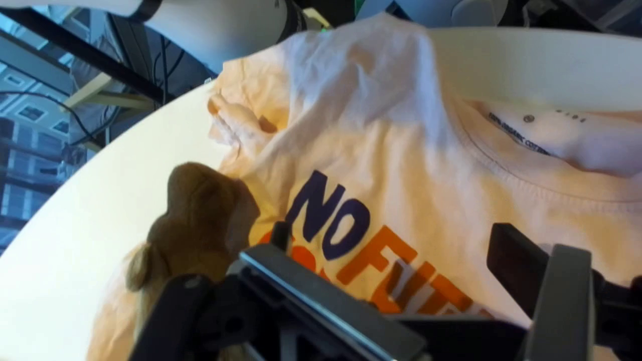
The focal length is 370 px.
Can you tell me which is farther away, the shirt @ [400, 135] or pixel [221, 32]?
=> pixel [221, 32]
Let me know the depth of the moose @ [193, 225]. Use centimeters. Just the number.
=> 22.4
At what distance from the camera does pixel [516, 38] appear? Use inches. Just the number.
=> 8.6
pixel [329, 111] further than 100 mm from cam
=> yes
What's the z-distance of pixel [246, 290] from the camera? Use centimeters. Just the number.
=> 10.4
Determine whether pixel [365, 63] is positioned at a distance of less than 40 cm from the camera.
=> yes
